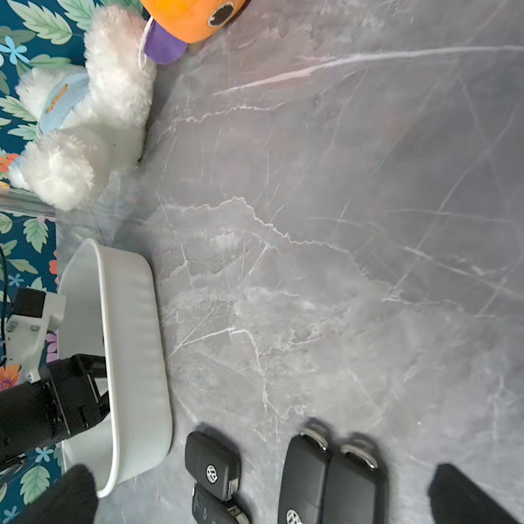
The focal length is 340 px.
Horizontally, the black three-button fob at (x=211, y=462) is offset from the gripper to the left.
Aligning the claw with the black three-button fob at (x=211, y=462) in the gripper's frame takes 3.1 cm to the left and 15.1 cm down.
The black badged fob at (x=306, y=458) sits 13.0 cm from the gripper's fingertips.
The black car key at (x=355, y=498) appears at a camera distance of 18.8 cm.
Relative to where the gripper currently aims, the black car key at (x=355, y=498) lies 5.7 cm to the right and 9.2 cm down.
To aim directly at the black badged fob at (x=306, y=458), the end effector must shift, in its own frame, down.
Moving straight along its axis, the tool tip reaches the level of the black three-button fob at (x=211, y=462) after 12.5 cm.
